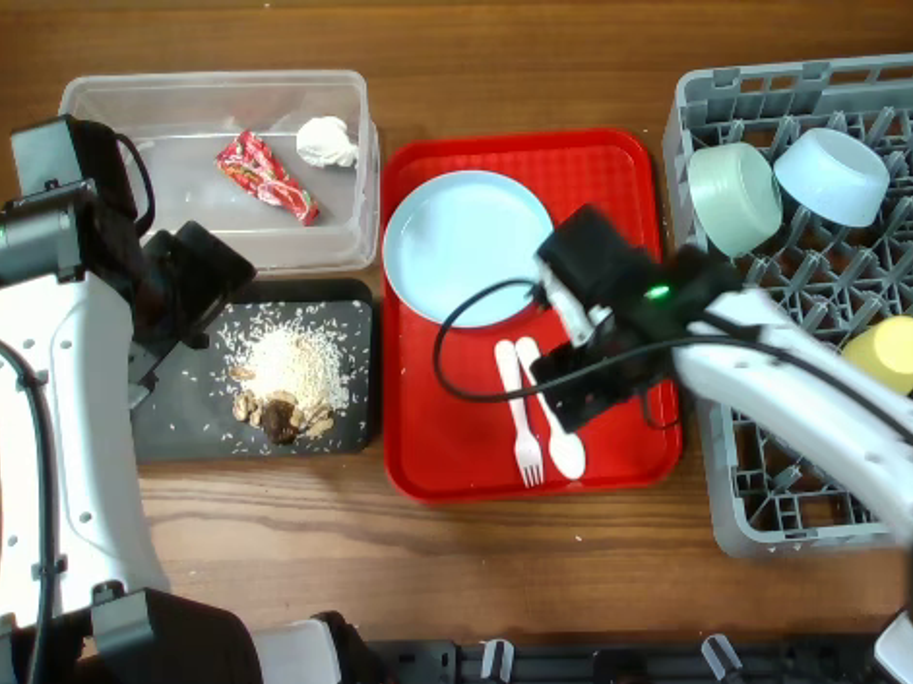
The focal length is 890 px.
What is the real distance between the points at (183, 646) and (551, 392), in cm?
36.3
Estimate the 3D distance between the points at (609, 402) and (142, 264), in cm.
34.9
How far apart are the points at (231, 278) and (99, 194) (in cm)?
15.2
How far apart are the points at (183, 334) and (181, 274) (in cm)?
4.5
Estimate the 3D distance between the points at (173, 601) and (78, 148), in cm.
30.4
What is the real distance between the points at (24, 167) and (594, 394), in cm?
41.3
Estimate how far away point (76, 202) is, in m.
0.481
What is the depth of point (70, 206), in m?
0.477
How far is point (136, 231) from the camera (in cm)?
53.7
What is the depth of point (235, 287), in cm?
68.1
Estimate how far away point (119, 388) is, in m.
0.476
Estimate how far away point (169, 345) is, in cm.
64.8
